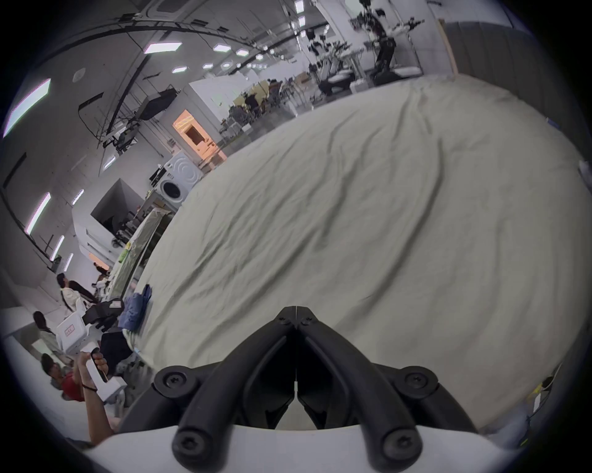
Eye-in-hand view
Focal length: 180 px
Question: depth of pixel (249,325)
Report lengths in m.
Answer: Around 0.219 m

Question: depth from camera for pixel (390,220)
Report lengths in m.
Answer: Around 0.208 m

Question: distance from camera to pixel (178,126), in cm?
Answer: Around 563.7 cm

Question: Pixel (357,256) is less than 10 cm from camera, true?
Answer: No

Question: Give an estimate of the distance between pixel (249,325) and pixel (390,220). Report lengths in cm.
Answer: Around 23.7 cm

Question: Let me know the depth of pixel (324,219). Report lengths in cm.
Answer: Around 26.7 cm

